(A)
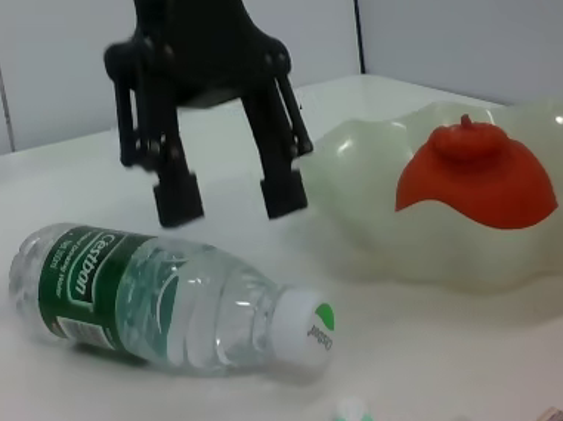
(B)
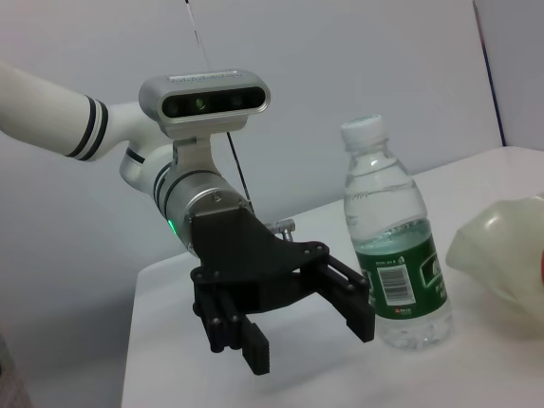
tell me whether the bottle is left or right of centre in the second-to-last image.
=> left
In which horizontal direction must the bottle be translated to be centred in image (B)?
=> left
